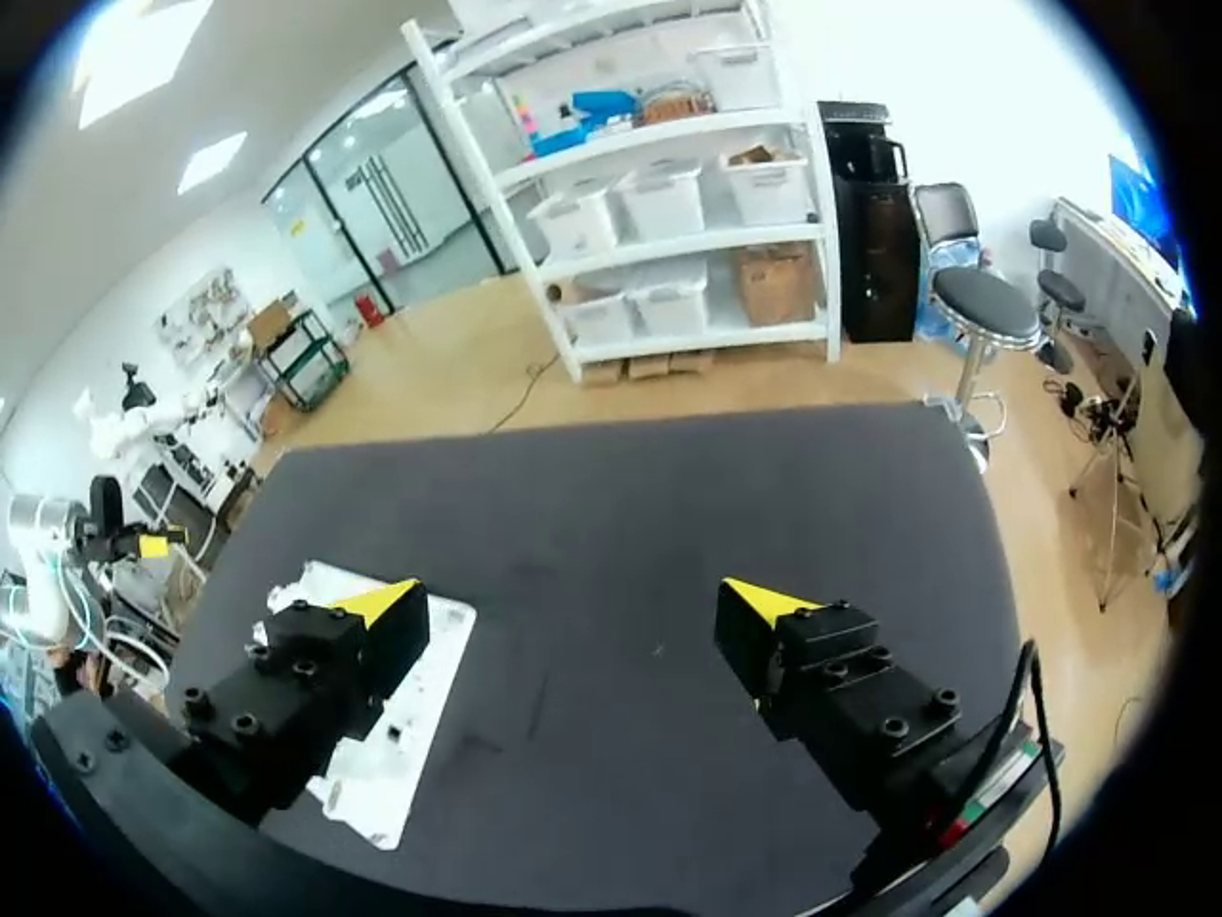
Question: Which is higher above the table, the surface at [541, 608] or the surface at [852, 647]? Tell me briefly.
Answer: The one that's higher is the surface at [852, 647].

